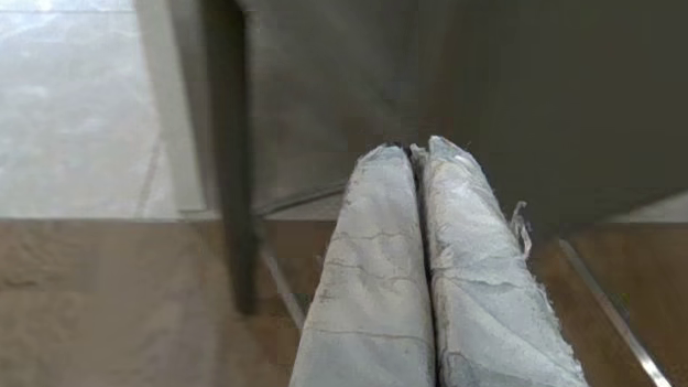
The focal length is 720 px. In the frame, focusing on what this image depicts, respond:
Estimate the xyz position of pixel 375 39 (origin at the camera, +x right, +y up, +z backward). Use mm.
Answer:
(16, 77, -360)

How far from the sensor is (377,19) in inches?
14.73

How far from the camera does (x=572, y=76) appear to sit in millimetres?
238

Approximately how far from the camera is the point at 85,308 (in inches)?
35.95

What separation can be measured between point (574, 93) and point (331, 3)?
178 mm

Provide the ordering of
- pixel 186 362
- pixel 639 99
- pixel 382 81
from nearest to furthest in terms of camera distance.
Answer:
pixel 639 99, pixel 382 81, pixel 186 362

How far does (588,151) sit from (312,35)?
0.158 metres

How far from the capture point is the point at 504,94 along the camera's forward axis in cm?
23.1

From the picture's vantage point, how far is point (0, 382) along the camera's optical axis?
2.730 ft

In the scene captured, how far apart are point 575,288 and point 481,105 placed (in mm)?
781

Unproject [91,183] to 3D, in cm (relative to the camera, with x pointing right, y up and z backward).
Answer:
(-38.0, 1.5, -107.4)

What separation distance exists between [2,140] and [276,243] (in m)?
0.494

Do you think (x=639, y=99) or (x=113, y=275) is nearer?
(x=639, y=99)

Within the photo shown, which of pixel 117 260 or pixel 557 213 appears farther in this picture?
pixel 117 260

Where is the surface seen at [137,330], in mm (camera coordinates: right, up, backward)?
(-260, -171, -893)

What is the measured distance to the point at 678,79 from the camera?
0.262 metres

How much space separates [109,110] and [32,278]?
36.3cm

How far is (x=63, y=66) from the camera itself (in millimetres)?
1292

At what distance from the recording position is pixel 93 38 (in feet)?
4.489

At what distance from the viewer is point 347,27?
0.369 m

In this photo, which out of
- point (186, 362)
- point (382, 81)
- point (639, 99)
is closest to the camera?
point (639, 99)

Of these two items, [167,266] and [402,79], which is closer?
[402,79]

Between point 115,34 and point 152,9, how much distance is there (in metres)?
0.622
